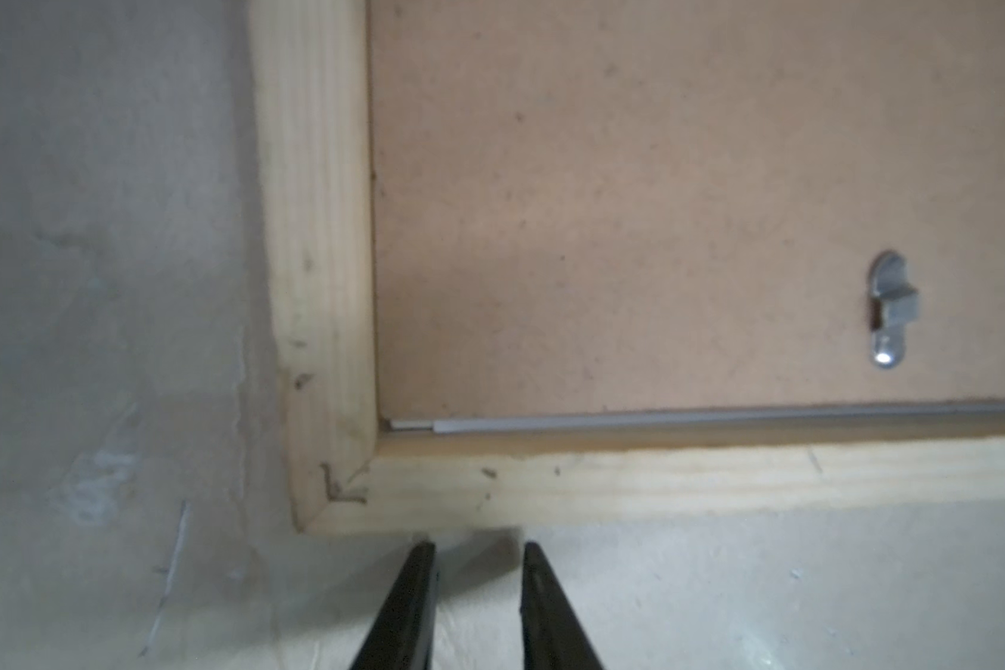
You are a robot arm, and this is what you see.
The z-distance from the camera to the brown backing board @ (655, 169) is 3.1 in.
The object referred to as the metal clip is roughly 1.0 in long.
